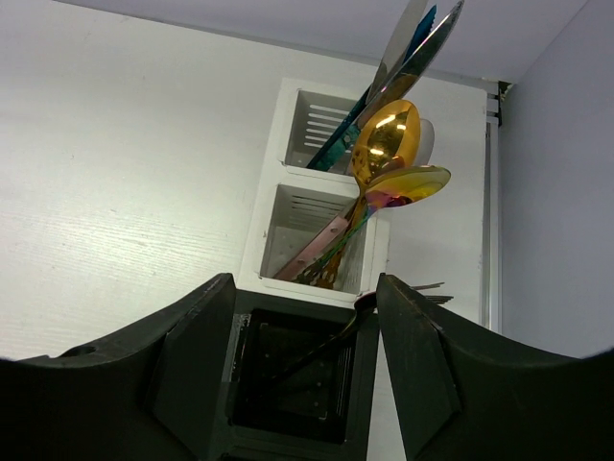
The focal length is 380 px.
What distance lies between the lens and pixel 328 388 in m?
0.350

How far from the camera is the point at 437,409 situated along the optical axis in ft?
0.260

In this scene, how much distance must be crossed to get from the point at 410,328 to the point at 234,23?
0.522 metres

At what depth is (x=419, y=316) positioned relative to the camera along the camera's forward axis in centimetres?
9.5

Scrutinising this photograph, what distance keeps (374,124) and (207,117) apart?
25.9 cm

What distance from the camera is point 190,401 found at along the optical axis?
9.6cm

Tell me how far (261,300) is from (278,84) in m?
0.318

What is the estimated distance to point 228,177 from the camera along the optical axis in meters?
0.435

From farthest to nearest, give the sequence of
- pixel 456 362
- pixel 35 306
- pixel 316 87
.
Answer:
pixel 35 306
pixel 316 87
pixel 456 362

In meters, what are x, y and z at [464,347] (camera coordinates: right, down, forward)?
(0.032, 0.023, 0.074)

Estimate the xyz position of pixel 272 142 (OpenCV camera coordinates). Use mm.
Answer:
(-25, -70, 306)

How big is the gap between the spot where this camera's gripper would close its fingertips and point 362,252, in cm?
14.4

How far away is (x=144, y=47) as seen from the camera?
0.485 meters

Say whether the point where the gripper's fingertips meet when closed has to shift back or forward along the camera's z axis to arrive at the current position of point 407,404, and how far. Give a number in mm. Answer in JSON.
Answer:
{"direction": "back", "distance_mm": 46}

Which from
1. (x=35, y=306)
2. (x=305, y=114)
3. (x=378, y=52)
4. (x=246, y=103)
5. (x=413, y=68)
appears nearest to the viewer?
(x=413, y=68)

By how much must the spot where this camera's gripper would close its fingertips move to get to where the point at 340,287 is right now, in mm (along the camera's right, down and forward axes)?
(33, 32, 195)

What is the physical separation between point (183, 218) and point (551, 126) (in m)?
0.427

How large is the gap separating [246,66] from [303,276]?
0.299 metres

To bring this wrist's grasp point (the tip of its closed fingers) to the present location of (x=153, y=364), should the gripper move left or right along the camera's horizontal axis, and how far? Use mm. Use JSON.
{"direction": "left", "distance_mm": 30}

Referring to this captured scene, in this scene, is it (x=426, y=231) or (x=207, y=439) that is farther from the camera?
(x=426, y=231)

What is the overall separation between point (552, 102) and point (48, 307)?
1.939 ft

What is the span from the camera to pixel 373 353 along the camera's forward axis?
0.259 m

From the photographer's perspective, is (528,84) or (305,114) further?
(528,84)

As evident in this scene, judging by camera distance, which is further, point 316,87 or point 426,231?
point 426,231

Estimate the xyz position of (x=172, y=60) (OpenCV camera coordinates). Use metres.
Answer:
(-0.169, -0.217, 0.482)

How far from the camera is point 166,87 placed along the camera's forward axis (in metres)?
0.468

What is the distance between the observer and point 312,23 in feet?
1.597
